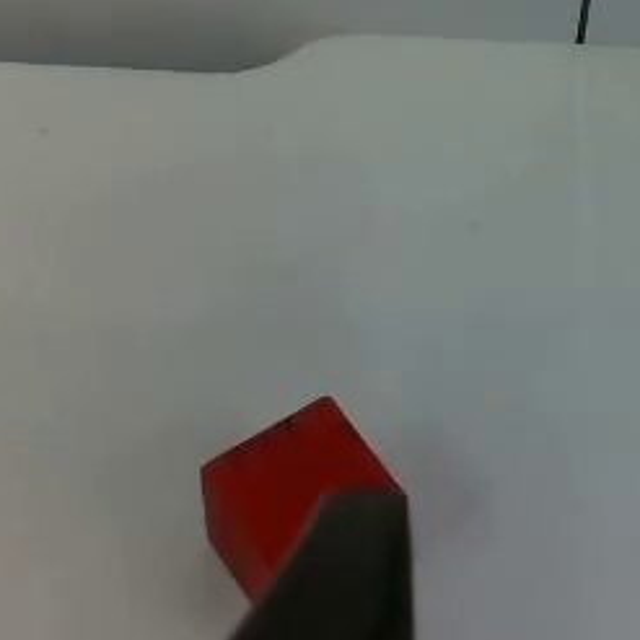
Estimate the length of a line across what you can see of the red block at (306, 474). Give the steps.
Physical size ≈ 6.3 cm
Edge pixels: (212, 544), (358, 436)
Size in the image = √((358 - 212)² + (544 - 436)²) = 182 px
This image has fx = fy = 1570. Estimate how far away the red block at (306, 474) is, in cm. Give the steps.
Distance from the camera = focal length · physical size / size in the image = 1570 · 6.3 / 182 = 54.3 cm
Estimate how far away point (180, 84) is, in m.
0.699
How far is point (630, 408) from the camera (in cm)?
60.0
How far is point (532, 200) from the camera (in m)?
0.668
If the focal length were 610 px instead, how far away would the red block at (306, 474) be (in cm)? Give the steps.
Distance from the camera = focal length · physical size / size in the image = 610 · 6.3 / 182 = 21.1 cm
